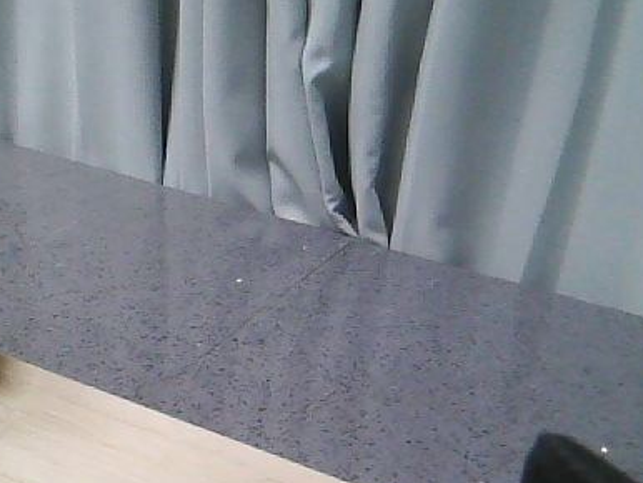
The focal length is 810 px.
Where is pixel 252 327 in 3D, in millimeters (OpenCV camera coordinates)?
(-45, 56, 527)

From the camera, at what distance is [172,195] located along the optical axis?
73.7 cm

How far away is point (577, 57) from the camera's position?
0.61 m

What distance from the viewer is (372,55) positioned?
62.1 cm

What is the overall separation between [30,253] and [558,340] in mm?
378

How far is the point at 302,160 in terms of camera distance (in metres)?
0.69

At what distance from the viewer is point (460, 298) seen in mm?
606

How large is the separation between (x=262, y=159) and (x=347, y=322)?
0.23 meters

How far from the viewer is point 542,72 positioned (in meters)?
0.62

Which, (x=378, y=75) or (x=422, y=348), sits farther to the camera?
(x=378, y=75)

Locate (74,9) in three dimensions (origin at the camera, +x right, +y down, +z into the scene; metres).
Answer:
(-0.226, -0.212, 0.740)

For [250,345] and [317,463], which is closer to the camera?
[317,463]

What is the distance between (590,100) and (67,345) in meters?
0.41

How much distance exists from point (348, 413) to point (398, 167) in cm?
26.6

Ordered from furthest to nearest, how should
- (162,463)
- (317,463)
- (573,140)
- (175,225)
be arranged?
1. (175,225)
2. (573,140)
3. (317,463)
4. (162,463)

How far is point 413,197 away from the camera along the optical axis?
65.5 centimetres

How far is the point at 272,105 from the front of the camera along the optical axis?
2.254 ft

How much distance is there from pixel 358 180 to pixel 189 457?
343mm

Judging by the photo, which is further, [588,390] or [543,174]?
[543,174]

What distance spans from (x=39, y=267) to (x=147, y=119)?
0.23 m

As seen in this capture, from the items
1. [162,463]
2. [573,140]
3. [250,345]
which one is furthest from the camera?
[573,140]

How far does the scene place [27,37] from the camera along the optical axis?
80.2 cm

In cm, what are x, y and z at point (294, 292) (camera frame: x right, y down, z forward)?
(-2.0, 3.6, 58.2)
